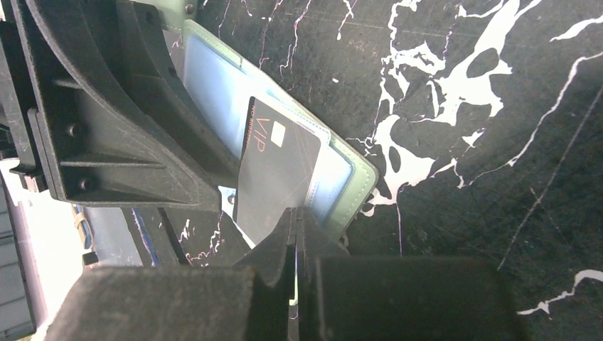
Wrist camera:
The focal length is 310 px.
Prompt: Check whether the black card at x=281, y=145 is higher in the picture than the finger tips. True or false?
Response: True

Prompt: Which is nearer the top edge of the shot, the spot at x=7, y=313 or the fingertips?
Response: The fingertips

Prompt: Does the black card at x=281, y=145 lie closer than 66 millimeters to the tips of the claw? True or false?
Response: True

